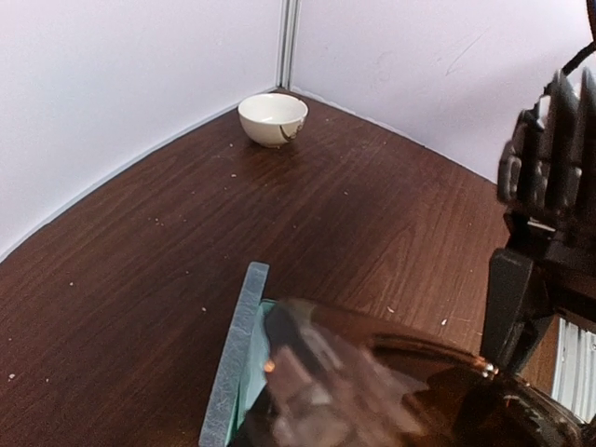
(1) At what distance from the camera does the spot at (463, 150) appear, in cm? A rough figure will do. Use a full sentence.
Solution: The spot at (463, 150) lies at roughly 61 centimeters from the camera.
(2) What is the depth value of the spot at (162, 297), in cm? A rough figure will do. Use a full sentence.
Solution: Looking through the camera, the spot at (162, 297) is about 32 centimeters away.
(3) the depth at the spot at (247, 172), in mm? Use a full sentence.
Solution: From where the picture was taken, the spot at (247, 172) is about 475 millimeters away.
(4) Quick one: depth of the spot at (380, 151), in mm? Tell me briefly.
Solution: The depth of the spot at (380, 151) is 559 millimeters.
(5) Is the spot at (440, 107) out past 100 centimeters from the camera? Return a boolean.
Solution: False
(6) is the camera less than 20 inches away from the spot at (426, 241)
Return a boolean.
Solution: True
